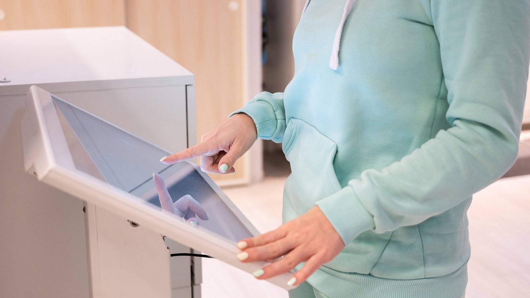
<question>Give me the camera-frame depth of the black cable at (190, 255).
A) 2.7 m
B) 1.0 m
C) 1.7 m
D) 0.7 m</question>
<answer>C)</answer>
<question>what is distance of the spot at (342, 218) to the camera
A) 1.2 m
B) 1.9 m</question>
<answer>A)</answer>
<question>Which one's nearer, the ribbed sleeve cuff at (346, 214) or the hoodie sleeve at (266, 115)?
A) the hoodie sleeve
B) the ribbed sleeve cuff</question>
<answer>B)</answer>
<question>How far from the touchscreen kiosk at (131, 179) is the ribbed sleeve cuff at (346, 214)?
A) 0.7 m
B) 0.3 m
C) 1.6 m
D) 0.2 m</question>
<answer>B)</answer>
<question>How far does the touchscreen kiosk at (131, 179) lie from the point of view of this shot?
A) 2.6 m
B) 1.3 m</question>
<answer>B)</answer>
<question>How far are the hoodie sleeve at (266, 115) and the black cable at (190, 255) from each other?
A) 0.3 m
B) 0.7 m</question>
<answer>A)</answer>
